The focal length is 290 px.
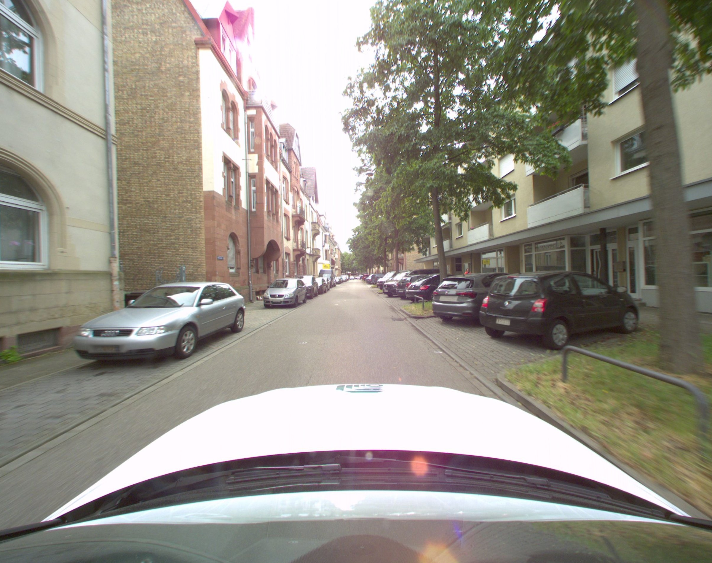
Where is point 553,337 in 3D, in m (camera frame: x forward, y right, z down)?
(5.45, 3.72, 1.03)

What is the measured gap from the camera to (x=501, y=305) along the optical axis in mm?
6156

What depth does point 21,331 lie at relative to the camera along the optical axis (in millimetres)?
5510

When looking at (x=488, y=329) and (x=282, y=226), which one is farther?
(x=282, y=226)

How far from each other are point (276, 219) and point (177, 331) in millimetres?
16443

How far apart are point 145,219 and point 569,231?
62.6 feet

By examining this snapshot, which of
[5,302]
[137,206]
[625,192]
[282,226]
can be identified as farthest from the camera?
[282,226]

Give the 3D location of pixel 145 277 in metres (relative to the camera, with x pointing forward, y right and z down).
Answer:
(13.34, -9.78, -0.18)

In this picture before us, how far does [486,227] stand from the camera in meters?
20.3

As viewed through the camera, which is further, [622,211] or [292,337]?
[622,211]

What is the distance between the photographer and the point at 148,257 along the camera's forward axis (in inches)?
525

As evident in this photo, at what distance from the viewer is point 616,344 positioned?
5.11 meters

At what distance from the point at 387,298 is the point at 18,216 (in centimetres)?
1658

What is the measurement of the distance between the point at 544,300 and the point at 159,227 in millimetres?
15212

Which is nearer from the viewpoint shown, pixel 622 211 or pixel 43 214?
pixel 43 214

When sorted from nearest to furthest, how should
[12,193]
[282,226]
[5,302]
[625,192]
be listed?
[5,302], [12,193], [625,192], [282,226]

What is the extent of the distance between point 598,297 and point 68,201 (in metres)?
11.8

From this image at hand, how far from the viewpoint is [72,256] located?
260 inches

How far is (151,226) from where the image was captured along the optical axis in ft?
43.8

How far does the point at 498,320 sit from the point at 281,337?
5.05 meters

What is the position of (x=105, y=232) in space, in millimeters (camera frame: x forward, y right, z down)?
(7486, -6560, -1268)

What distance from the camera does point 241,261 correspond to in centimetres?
1636

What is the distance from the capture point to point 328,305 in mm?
14963
